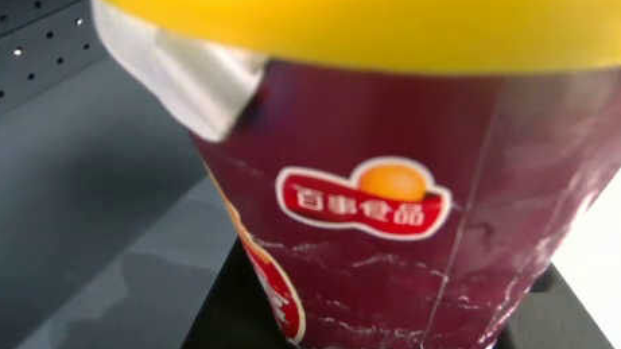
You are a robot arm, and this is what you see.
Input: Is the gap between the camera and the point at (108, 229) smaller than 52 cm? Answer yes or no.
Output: yes
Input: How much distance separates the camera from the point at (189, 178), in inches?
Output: 12.6
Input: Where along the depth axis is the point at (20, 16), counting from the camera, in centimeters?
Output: 31.2
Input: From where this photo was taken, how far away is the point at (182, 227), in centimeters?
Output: 29.3
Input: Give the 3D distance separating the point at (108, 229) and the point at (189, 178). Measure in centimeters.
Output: 6.3
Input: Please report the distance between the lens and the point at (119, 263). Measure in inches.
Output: 10.7
